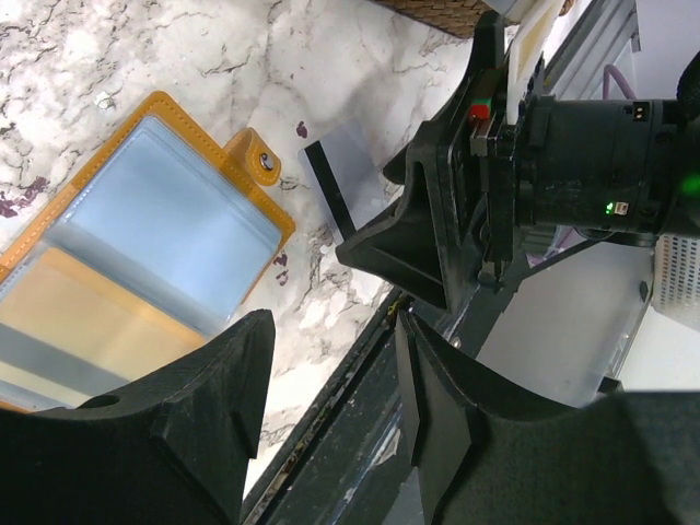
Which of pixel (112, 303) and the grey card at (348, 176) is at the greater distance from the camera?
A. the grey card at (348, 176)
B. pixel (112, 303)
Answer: A
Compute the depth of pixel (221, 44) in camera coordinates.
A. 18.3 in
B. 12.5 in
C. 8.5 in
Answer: C
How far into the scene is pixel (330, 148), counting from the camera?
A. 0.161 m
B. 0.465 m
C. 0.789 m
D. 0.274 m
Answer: D
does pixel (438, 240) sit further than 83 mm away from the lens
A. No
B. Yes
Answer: B
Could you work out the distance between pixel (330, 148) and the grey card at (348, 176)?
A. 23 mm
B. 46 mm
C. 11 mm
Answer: A
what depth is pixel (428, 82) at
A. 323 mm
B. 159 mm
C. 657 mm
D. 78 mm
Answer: A
